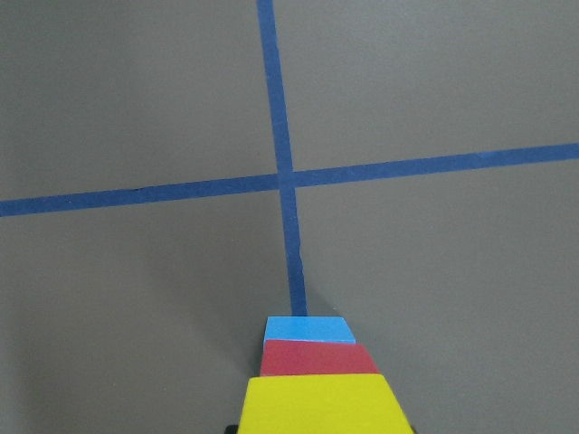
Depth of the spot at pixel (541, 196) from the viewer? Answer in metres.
0.26 metres.

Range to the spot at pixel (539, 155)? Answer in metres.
The spot at pixel (539, 155) sits about 0.26 metres away.

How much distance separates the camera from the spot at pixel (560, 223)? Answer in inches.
Close to 10 inches.

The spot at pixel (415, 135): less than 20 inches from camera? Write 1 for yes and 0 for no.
1

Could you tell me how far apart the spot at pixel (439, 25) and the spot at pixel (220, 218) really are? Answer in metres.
roughly 0.18 metres

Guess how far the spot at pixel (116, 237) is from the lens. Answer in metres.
Around 0.26 metres.

